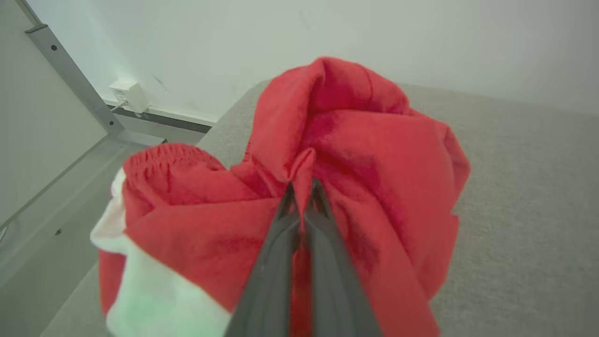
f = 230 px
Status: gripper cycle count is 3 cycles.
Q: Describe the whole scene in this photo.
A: A bunched-up piece of red and white fabric is in front of the camera, with dark gripper jaws at the bottom centre. Behind it is a grey surface against a pale wall. At the left are a slanted metal strip and a small white box low on the wall.
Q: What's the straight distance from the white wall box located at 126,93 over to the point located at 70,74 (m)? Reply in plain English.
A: The white wall box located at 126,93 and the point located at 70,74 sit about 0.142 metres from each other.
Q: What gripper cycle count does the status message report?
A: The status message reports 3 cycles.
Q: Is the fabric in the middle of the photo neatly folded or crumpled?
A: Crumpled and bunched up
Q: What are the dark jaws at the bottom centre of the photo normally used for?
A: They are used for gripping and holding objects.
